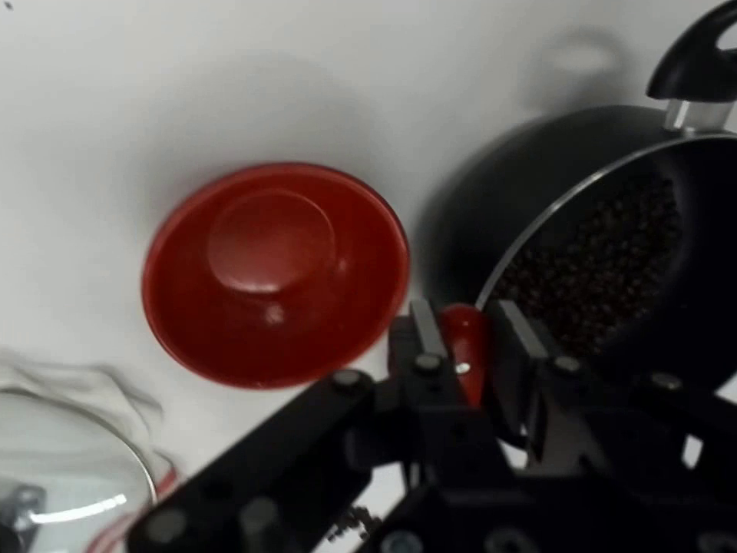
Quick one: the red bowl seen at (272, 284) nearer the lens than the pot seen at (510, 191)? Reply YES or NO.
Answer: NO
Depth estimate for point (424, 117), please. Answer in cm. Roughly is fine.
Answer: 37 centimeters
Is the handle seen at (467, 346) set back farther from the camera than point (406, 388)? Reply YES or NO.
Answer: YES
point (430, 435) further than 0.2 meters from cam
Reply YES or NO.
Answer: NO
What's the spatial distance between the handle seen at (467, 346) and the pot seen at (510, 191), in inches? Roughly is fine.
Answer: 8 inches
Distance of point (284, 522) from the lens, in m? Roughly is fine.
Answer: 0.09 meters
